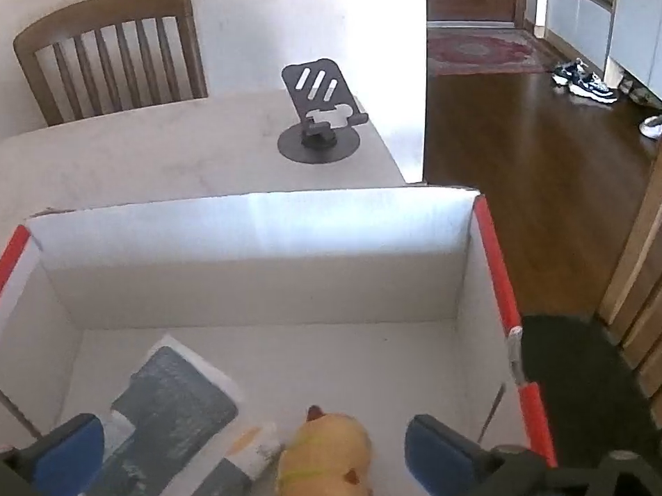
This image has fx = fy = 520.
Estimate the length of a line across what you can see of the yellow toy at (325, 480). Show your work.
True span ≈ 4.5 cm
Edge pixels: (276, 484), (367, 477)
Apparent span = sqrt((367 - 276)^2 + (484 - 477)^2) = 91 px
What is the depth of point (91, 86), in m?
1.212
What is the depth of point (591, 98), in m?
1.913
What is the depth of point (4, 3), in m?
1.036
